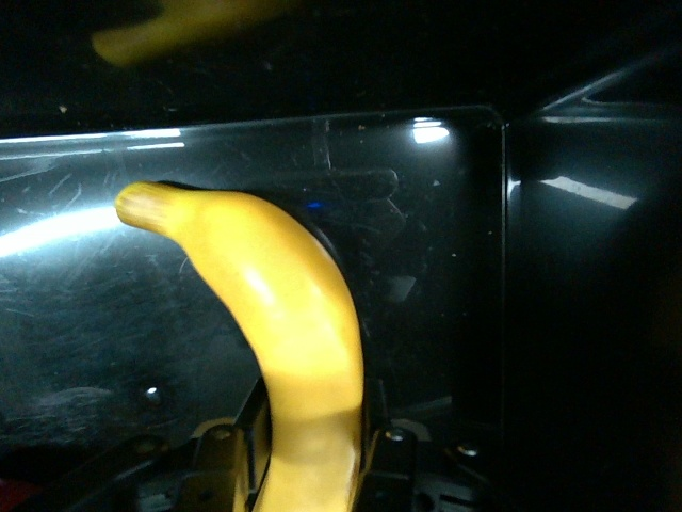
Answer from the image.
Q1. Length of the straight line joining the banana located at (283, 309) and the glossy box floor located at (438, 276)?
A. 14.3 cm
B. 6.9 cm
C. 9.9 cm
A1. B

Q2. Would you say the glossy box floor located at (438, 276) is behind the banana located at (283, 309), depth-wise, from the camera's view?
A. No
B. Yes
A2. B

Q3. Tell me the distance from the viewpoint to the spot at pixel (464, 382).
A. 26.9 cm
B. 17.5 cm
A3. B

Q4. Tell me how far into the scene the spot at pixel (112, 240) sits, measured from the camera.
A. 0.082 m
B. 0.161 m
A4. B

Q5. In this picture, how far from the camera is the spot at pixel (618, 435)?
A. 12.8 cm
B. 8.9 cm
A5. A

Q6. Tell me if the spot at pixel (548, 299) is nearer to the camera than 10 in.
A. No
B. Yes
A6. B

